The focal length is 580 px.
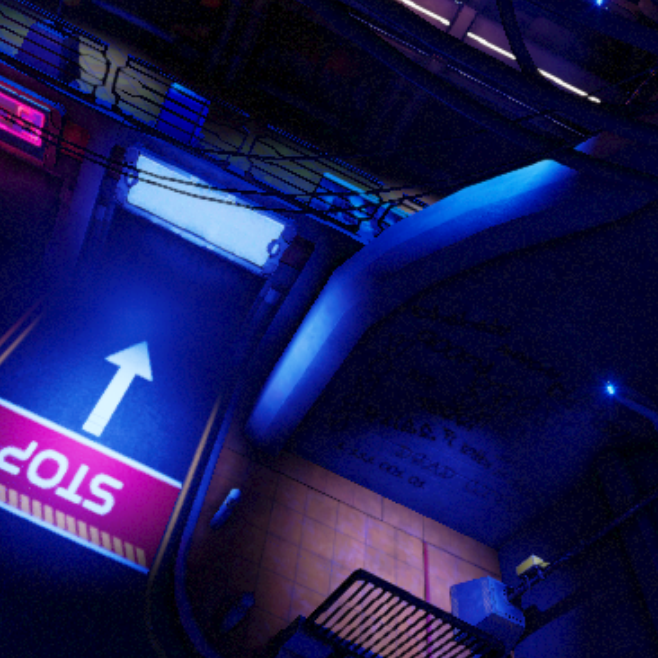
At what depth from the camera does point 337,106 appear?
1641 centimetres

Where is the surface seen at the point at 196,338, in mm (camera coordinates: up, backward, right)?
(-188, -14614, -3433)

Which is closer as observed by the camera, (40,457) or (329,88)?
(40,457)

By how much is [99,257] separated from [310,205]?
5466 mm

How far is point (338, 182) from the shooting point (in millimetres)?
12127

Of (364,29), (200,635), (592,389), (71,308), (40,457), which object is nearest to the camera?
(364,29)

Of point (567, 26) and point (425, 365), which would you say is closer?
point (425, 365)

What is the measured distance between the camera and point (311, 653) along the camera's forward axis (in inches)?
390

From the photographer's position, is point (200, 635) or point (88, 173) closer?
point (200, 635)

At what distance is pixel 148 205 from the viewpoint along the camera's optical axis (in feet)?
38.3

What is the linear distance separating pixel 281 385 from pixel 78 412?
4.16 m

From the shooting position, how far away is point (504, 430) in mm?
12238

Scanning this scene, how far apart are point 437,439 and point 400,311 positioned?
326cm

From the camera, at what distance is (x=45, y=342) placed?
12.2m

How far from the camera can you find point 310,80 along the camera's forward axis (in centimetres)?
1593

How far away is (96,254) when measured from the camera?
1333 cm

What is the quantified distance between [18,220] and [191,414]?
6.49 m

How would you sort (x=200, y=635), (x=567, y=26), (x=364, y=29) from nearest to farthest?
(x=364, y=29) < (x=200, y=635) < (x=567, y=26)

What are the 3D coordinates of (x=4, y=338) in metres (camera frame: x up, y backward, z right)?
(-0.19, -11.77, -6.97)

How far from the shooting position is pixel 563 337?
35.3 ft

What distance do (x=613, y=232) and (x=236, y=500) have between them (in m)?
7.70

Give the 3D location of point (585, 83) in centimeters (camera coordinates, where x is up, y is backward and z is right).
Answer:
(619, -1440, 633)

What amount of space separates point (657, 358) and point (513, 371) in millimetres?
2335
